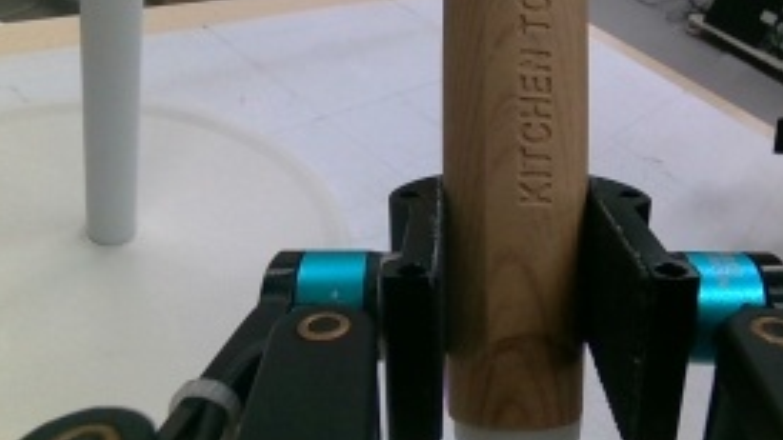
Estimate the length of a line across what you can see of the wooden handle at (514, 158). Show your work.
True span ≈ 2.0 cm
Edges: (444, 158), (587, 158)
Span in the image = 587 - 444 = 143 px
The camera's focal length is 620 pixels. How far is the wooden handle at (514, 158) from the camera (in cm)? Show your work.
Depth = focal length × true span / span in the image = 620 × 2.0 / 143 = 8.7 cm
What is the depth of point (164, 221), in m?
0.283
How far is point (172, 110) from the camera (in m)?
0.345
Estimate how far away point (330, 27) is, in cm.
51.2
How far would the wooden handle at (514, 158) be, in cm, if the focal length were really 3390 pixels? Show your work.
Depth = focal length × true span / span in the image = 3390 × 2.0 / 143 = 47.4 cm
